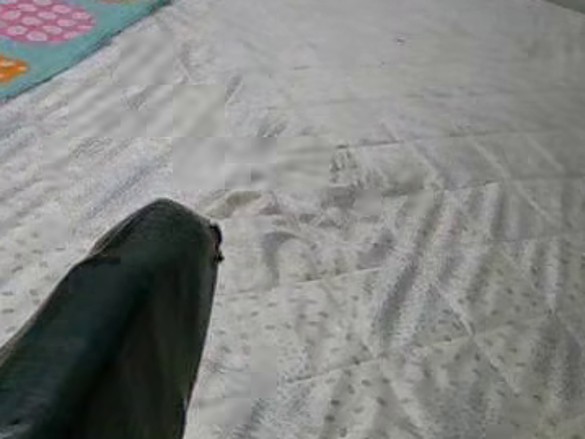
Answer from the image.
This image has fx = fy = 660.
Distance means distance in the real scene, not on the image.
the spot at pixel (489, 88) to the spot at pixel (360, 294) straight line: 479 millimeters
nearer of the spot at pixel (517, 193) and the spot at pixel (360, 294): the spot at pixel (360, 294)
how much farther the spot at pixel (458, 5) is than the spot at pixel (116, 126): 433 millimeters
